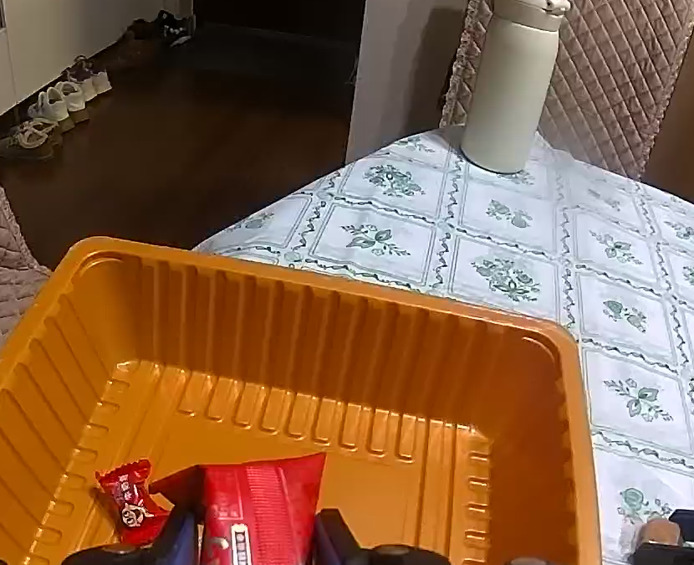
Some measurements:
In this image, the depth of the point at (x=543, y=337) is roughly 0.311 m.
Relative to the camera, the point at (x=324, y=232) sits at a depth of 0.464 m.
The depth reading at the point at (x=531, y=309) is 0.434 m.
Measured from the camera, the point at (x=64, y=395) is 0.284 m away.
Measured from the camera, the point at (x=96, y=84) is 2.240 m away.
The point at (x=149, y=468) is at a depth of 0.268 m.
